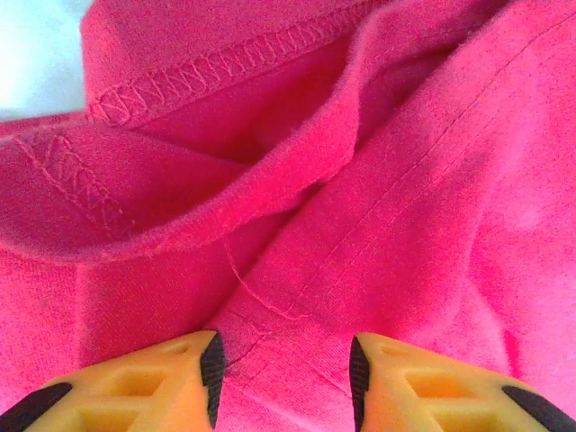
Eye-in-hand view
(1) Along the horizontal axis of the image, is the stitched hem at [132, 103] left or right of the red cloth at [283, 175]?
Solution: left
(2) Tell me whether the stitched hem needs to go down or up in the image to reach the red cloth at [283, 175].
Solution: down
